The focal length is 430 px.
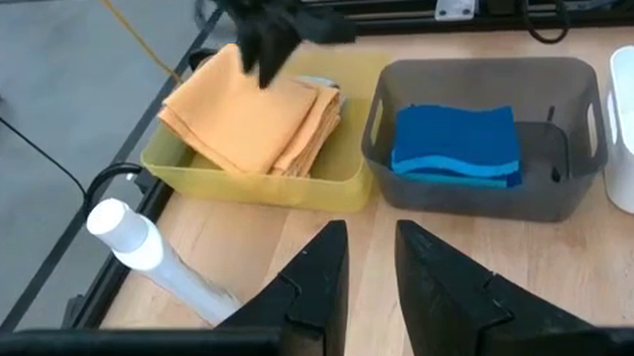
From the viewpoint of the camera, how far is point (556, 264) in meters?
0.364

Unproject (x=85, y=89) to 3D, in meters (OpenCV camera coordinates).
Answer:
(-1.302, -0.500, 2.406)

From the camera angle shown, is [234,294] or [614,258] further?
[234,294]

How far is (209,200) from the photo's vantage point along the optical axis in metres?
0.505

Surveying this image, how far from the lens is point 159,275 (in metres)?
0.297

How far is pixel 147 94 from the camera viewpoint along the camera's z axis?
87.53 inches

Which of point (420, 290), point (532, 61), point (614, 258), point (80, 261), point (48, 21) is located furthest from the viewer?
point (48, 21)

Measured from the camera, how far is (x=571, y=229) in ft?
1.242

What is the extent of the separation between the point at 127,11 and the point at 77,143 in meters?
1.248

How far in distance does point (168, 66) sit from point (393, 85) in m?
2.139

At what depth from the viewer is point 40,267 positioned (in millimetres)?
1675

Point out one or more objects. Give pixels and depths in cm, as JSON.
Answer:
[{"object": "orange towel", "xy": [253, 115], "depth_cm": 47.3}, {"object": "yellow tray", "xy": [246, 185], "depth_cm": 44.6}, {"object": "dark grey tray", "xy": [490, 192], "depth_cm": 36.6}]

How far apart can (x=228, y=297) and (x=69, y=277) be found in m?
1.504

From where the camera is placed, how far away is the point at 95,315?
0.441 meters

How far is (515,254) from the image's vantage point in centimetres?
37.8

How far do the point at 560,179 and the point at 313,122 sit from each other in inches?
9.84

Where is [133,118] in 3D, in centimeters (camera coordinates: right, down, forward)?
(-90.9, -29.6, 212.4)
